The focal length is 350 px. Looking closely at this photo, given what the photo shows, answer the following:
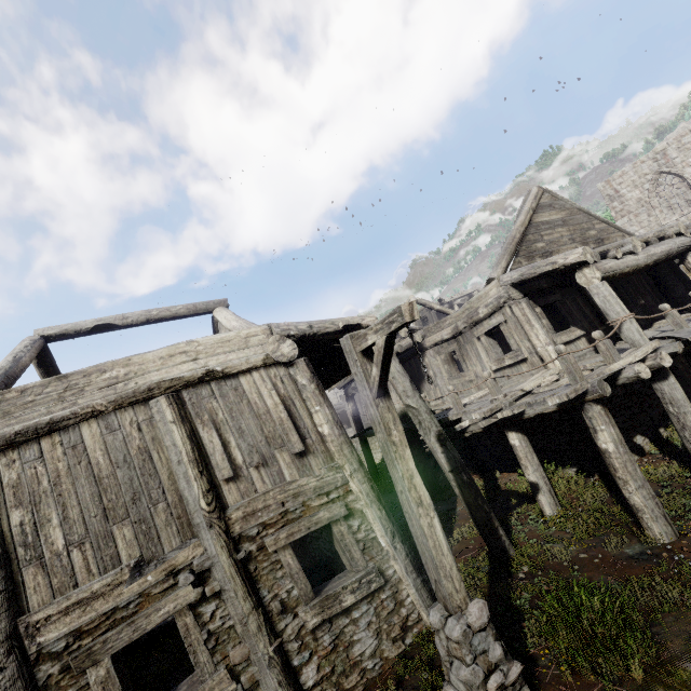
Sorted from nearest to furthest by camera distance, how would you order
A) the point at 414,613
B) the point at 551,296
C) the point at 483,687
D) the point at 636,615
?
the point at 483,687, the point at 636,615, the point at 414,613, the point at 551,296

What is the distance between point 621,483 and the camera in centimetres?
608

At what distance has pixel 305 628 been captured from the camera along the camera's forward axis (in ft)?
16.8

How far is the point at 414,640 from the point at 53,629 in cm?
500

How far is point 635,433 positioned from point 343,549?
29.1 feet

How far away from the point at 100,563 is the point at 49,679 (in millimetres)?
1159

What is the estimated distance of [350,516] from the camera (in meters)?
5.98

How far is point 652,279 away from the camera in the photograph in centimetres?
1438

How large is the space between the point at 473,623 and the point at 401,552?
2124 mm

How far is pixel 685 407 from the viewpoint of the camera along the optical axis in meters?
7.03

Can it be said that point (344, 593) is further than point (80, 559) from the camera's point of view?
Yes

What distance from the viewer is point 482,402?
9.71 metres

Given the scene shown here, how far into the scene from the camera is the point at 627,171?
22.7m

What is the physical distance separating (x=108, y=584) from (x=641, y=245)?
13.5 m

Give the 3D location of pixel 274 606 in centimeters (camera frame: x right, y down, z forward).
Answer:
(-103, 379, 503)

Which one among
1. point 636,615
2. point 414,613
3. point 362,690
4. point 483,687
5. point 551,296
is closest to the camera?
point 483,687

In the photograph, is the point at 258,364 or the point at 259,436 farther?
the point at 258,364

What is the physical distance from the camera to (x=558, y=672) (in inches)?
167

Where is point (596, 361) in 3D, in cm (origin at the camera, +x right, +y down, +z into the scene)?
(611, 38, 841)

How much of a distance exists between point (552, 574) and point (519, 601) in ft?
2.66

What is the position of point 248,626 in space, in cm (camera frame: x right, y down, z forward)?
(-134, 390, 479)

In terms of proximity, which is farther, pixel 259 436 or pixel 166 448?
pixel 259 436

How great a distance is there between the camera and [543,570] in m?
6.05
